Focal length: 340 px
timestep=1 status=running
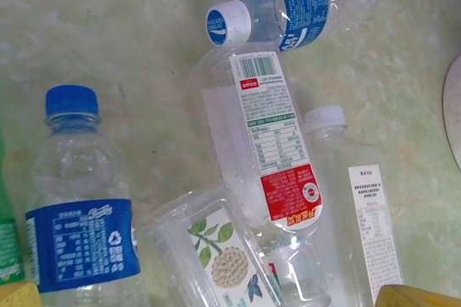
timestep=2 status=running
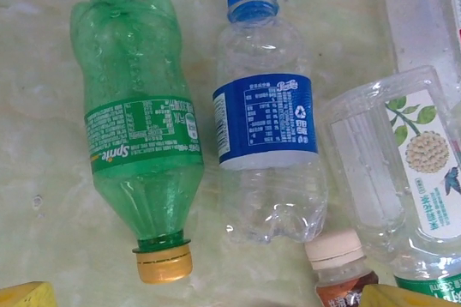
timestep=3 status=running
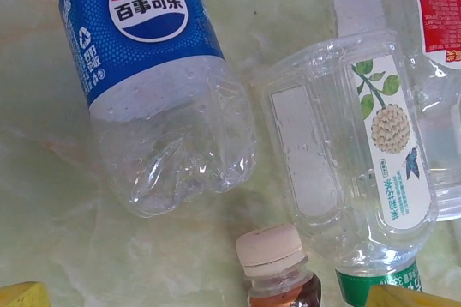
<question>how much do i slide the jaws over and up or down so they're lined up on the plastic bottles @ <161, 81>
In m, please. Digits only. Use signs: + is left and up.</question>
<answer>[+0.016, +0.045]</answer>
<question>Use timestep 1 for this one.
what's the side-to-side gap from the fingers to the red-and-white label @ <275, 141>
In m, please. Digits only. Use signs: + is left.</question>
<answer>-0.043</answer>
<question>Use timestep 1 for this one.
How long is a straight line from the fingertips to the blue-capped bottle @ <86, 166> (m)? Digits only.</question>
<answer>0.109</answer>
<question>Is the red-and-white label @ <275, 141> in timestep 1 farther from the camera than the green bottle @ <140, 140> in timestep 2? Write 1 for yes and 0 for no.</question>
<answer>1</answer>
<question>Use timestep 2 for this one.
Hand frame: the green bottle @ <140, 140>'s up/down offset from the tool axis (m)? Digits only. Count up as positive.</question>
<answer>+0.007</answer>
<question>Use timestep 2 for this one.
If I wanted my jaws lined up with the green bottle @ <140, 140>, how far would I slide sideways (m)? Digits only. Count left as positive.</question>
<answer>+0.033</answer>
